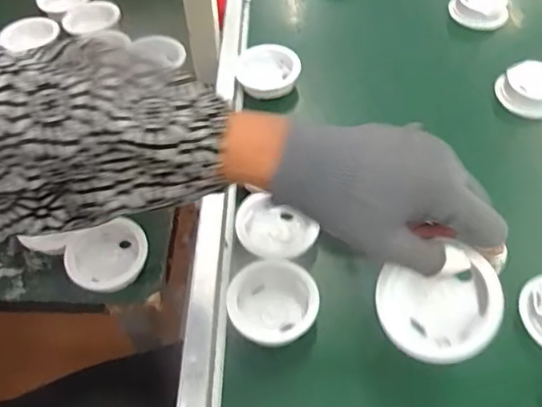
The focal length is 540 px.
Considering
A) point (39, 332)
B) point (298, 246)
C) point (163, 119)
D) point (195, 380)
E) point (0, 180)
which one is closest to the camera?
point (163, 119)

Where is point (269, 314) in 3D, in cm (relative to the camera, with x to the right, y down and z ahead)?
(-0.1, 9.1, 43.7)

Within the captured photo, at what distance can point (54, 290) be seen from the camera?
49.2cm

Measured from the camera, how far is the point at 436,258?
0.307m

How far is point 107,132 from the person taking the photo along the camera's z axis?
0.285 meters

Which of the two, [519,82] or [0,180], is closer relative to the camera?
[0,180]

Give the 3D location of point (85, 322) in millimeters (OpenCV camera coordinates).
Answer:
(-459, 295, 1326)

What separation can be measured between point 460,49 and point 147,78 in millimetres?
512

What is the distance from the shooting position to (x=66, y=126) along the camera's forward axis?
30.2cm

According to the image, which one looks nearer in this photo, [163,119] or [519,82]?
[163,119]

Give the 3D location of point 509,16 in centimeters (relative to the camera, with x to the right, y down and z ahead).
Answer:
(30.5, -24.0, 68.6)

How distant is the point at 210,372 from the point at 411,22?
1.740 ft

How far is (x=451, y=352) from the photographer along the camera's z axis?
31.9 centimetres

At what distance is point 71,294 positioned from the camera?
1.613 feet

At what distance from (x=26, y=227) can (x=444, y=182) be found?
268 mm

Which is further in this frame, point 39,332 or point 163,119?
point 39,332

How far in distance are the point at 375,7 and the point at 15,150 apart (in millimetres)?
567

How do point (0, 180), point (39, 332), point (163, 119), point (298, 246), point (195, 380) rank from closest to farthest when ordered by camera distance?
point (163, 119) < point (0, 180) < point (195, 380) < point (298, 246) < point (39, 332)

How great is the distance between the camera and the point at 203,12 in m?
0.610

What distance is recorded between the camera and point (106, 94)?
288mm

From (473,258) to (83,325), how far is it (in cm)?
118.4

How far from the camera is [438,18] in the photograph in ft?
2.330

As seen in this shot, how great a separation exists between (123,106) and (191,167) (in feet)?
0.161
